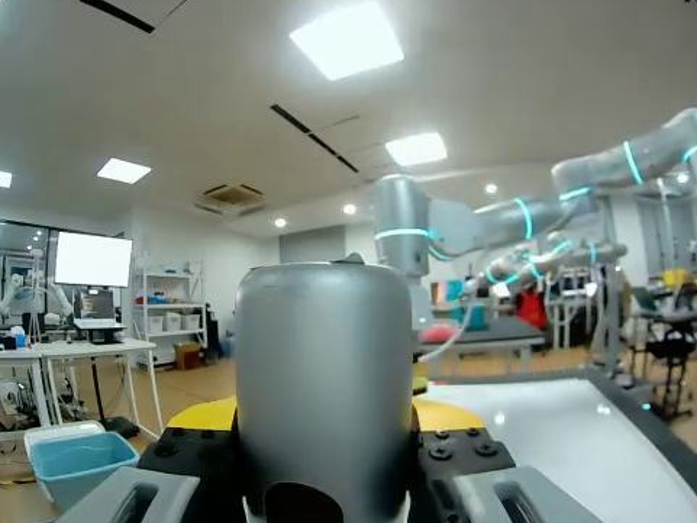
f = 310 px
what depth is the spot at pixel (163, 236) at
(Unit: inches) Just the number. 175.6
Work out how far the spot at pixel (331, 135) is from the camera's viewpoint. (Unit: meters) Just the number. 2.955
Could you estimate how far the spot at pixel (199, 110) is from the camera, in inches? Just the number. 87.4
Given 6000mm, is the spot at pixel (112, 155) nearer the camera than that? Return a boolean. true
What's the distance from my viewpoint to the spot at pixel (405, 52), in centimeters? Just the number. 180.7
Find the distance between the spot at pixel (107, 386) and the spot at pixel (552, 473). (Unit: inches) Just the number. 162.9
